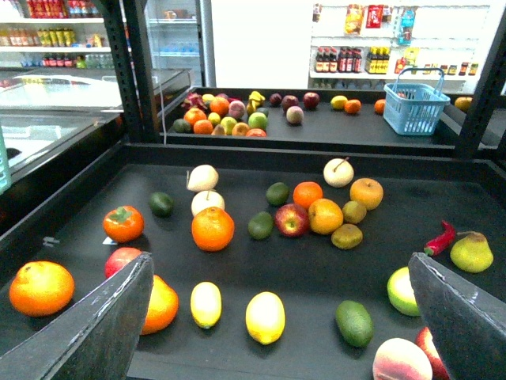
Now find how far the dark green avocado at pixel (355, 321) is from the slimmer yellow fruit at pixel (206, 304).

25.0 cm

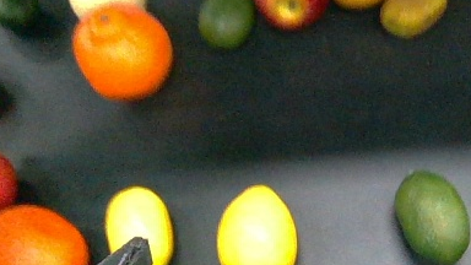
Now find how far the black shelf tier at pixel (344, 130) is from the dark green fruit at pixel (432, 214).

13.3 cm

